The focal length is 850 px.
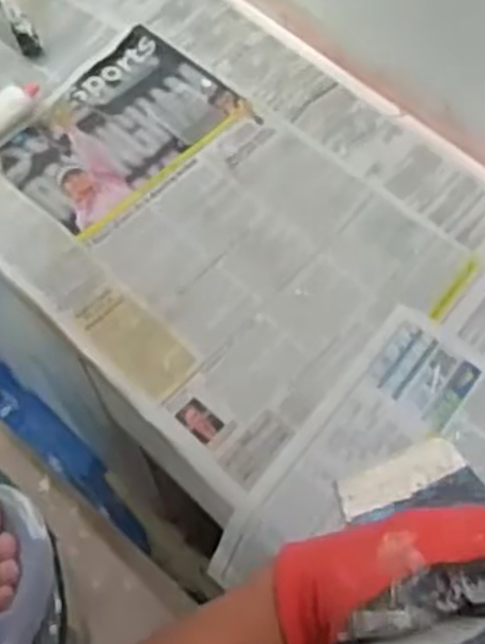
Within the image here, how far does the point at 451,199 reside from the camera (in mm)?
840

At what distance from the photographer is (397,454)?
2.380 ft

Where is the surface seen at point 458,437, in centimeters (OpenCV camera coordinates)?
(18.8, 9.9, 73.8)

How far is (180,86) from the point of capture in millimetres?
910

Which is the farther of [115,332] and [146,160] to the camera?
[146,160]

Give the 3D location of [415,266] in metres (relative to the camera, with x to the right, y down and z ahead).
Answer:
(0.164, -0.053, 0.795)

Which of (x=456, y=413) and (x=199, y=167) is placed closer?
(x=456, y=413)

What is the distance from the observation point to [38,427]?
168.4cm

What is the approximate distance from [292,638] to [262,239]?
45.3 cm

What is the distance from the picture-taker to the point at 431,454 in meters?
0.725

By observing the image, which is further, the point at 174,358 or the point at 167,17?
the point at 167,17

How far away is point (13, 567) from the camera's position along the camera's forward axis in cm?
61.3

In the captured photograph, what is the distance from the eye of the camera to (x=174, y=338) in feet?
2.574

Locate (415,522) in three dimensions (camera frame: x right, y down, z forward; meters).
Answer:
(0.084, 0.096, 0.417)

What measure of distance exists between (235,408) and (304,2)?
0.422 metres

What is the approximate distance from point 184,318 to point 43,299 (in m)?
0.128

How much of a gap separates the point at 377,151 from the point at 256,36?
0.205m

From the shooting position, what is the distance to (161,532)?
154.7cm

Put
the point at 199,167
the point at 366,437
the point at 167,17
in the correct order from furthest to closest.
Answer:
the point at 167,17
the point at 199,167
the point at 366,437

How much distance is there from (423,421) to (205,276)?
0.242 meters

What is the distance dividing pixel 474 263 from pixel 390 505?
0.779 feet

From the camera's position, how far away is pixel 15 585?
0.611m

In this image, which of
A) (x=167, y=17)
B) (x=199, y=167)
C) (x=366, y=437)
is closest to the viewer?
(x=366, y=437)
